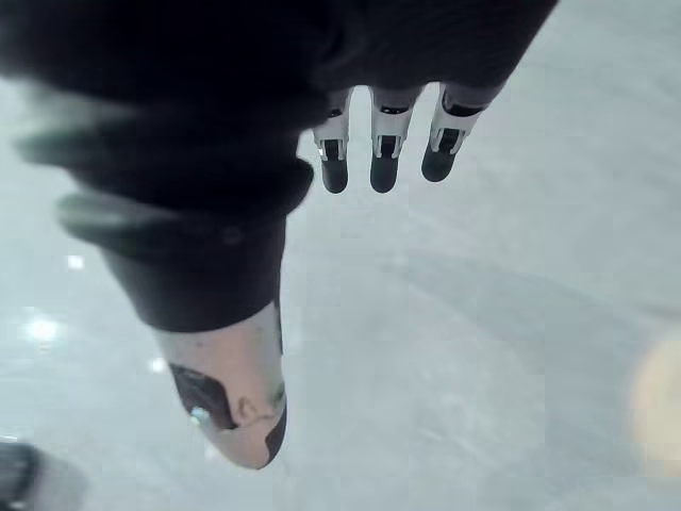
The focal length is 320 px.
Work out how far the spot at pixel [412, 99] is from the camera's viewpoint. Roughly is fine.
around 11 centimeters

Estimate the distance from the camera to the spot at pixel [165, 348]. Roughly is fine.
around 7 centimeters

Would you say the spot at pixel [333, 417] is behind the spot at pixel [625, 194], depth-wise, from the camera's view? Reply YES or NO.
NO

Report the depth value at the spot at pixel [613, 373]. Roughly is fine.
around 18 centimeters

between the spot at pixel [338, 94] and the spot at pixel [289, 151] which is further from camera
the spot at pixel [338, 94]

